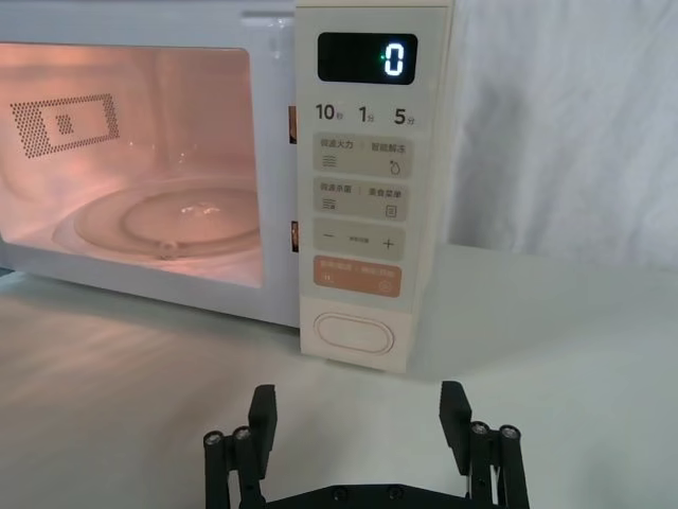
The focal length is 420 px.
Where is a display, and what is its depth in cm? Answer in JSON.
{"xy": [350, 57], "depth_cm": 22.0}
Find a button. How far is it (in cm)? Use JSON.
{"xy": [344, 331], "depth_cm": 29.8}
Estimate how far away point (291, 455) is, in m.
0.255
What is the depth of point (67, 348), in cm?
33.3
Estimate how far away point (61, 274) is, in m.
0.398
